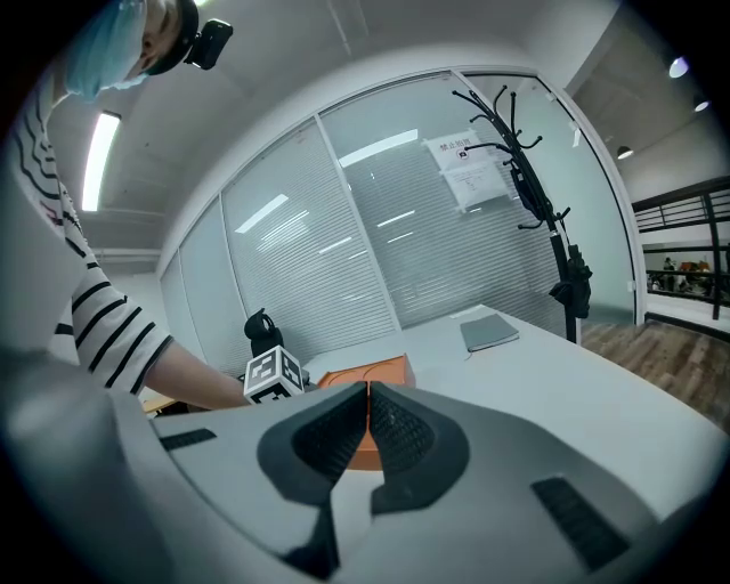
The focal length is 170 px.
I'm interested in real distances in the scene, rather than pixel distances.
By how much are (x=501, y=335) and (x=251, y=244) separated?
1.534m

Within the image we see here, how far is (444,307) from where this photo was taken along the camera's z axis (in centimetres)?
87.7

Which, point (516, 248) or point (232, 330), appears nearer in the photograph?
point (516, 248)

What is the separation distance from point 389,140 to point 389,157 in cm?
13.2

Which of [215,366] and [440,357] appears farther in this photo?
[215,366]

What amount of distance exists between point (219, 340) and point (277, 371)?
1.756m

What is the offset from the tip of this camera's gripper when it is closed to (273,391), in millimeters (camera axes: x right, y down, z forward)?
(-119, 77, 90)

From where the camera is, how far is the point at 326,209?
96.2 centimetres

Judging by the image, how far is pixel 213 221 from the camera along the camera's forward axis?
1.245 m

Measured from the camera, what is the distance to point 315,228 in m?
0.991

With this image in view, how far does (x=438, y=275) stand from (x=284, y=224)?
1.017 metres

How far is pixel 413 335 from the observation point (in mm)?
781

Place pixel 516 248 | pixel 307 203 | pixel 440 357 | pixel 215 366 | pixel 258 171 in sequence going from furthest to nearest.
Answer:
pixel 215 366 > pixel 258 171 > pixel 307 203 > pixel 516 248 > pixel 440 357

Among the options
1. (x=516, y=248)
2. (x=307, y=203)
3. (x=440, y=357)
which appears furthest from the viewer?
(x=307, y=203)

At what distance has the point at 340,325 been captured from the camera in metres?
1.011

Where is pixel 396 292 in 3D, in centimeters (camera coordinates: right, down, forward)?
(15.8, -1.3, 92.9)

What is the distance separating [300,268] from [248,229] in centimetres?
61.3

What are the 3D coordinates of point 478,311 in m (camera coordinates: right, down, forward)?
(0.516, 0.079, 0.718)

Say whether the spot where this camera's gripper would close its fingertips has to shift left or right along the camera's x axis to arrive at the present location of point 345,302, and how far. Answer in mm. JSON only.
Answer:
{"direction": "left", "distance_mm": 122}

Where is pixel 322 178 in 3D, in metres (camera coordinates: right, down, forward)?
(-0.285, -0.738, 0.951)

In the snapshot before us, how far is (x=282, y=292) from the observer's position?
1.095m

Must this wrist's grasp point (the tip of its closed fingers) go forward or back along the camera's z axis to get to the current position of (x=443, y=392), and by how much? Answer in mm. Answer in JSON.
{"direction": "forward", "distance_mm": 223}

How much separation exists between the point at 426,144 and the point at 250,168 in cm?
138.6

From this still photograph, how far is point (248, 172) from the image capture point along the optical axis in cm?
111.0

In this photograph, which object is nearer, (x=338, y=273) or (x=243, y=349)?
(x=338, y=273)

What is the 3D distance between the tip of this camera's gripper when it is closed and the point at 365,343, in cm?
85.8

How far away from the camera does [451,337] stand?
600mm
